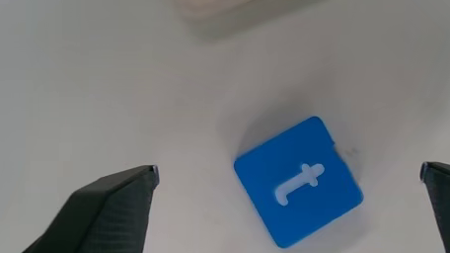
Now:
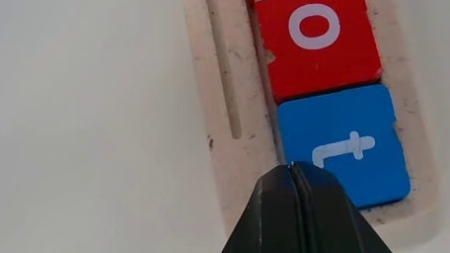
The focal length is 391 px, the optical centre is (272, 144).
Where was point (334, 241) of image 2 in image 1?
on the gripper
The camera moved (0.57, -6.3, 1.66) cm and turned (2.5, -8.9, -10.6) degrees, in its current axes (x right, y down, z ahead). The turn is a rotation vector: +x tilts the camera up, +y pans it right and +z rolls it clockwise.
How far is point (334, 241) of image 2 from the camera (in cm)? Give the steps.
Match in image 1: it moves with the camera, so can't triangulate
Depth ~ 6.4 cm
